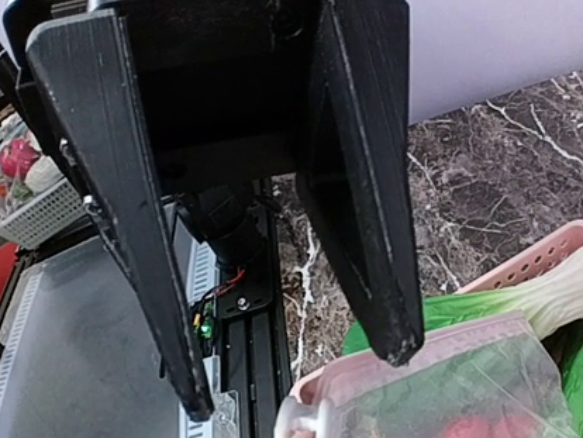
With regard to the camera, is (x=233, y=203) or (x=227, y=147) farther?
(x=233, y=203)

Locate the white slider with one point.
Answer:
[304,435]

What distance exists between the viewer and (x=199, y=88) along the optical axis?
11.9 cm

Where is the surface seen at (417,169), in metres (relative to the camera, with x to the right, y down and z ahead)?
(0.167, -0.066, 0.625)

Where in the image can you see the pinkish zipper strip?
(456, 340)

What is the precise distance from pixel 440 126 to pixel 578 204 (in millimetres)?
255

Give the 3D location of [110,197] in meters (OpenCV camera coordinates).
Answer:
(-0.032, -0.004, 0.082)

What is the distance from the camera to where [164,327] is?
0.276 feet

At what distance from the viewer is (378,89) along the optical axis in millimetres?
95

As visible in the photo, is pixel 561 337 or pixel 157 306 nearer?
pixel 157 306

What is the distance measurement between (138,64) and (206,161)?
0.136 feet

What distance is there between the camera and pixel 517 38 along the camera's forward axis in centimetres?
67.1

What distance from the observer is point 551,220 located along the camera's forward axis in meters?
0.477

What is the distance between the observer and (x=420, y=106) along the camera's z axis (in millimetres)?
734

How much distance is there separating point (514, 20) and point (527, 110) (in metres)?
0.154

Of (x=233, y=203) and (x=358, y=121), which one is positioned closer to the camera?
(x=358, y=121)

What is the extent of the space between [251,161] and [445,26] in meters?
0.626

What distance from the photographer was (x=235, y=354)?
1.670 feet

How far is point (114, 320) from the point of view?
63.2 cm
